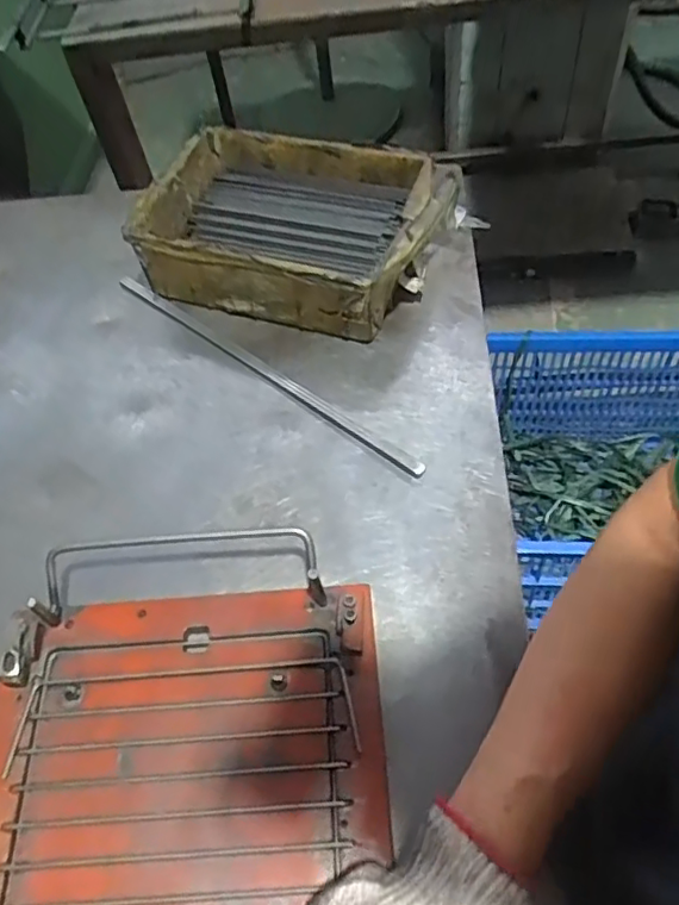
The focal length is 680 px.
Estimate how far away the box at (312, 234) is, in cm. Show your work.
Edges: (130, 213), (421, 277)
True span: about 27.2 cm
Span in the image = sqrt((421 - 130)^2 + (277 - 213)^2) = 298 px
Distance from the camera = focal length * true span / span in the image = 680 * 27.2 / 298 = 62.1 cm
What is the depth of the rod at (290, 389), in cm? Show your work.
Edges: (121, 277), (423, 475)
True span: about 31.1 cm
Span in the image = sqrt((423 - 121)^2 + (475 - 277)^2) = 361 px
Distance from the camera = focal length * true span / span in the image = 680 * 31.1 / 361 = 58.6 cm
